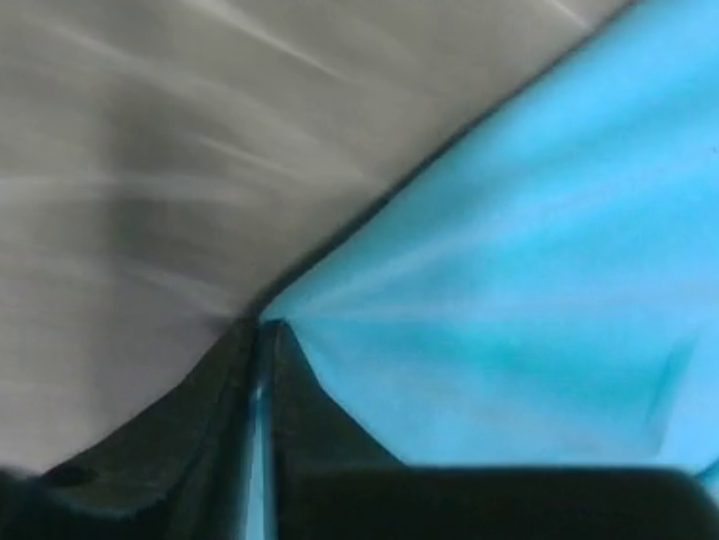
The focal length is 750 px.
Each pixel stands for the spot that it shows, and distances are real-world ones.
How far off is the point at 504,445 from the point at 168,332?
93mm

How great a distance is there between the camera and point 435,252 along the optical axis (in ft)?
0.499

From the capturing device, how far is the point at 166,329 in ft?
0.482

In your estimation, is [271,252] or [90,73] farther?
[271,252]

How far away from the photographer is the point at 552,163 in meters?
0.146

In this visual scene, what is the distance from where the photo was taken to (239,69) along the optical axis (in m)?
0.120

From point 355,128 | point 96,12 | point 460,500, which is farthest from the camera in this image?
point 355,128

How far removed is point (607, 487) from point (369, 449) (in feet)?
0.172

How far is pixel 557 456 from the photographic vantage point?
20.2 centimetres

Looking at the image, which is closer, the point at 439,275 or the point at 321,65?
the point at 321,65

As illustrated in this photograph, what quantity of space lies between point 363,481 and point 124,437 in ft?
0.197

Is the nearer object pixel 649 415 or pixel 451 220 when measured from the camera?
pixel 451 220

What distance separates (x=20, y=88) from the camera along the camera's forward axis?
113 mm

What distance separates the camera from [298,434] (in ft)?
0.293

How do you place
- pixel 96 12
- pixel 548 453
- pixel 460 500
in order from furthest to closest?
1. pixel 548 453
2. pixel 96 12
3. pixel 460 500

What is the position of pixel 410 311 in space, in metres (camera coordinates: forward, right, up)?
(0.160, 0.010, -0.009)

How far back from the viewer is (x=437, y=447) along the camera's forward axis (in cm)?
18.7

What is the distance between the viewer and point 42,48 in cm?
11.0

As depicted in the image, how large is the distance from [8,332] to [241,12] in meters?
0.076

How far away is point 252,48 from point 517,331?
89 mm

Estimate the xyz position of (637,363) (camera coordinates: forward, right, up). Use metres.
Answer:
(0.188, 0.067, -0.022)

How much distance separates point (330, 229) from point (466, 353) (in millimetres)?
49

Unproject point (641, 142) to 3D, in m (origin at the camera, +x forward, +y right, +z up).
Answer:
(0.148, 0.054, 0.025)
